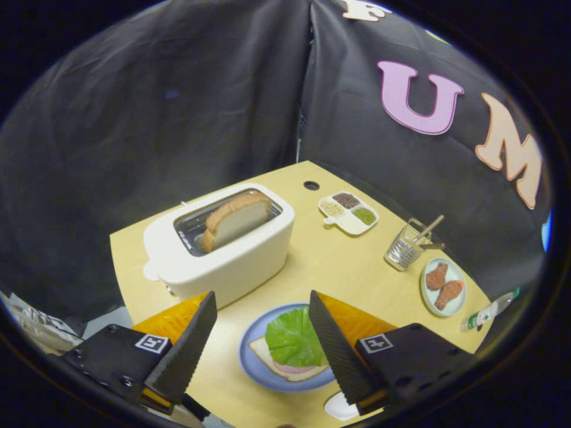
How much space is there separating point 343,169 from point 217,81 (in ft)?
2.077

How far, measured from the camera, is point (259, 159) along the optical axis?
2.555ft

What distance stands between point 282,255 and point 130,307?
1.098 ft

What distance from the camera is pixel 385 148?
2.010ft

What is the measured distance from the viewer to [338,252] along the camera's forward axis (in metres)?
0.445

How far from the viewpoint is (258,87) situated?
1.834ft

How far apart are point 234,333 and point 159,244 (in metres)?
0.215

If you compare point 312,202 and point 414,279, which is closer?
point 414,279

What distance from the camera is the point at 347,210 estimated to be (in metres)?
0.548

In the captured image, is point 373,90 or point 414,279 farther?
point 373,90

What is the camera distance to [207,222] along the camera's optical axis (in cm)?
20.5

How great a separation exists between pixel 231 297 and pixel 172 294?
0.419 ft

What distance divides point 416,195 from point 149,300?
0.855 meters

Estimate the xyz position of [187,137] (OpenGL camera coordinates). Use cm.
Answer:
(-30.6, 28.5, -52.3)

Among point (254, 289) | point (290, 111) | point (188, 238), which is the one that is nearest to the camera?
point (188, 238)

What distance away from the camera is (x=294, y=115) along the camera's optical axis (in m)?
0.746

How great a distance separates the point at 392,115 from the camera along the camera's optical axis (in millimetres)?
522

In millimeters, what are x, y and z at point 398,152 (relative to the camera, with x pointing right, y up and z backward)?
(408, 254, -582)

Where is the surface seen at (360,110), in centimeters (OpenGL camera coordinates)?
(29.2, 45.1, -60.2)

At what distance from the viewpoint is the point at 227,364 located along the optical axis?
216 mm

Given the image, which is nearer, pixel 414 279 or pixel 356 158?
pixel 414 279

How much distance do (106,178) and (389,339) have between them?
27.54 inches

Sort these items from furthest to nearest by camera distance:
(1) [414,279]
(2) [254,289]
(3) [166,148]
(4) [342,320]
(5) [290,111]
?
(5) [290,111] > (3) [166,148] > (1) [414,279] > (2) [254,289] > (4) [342,320]
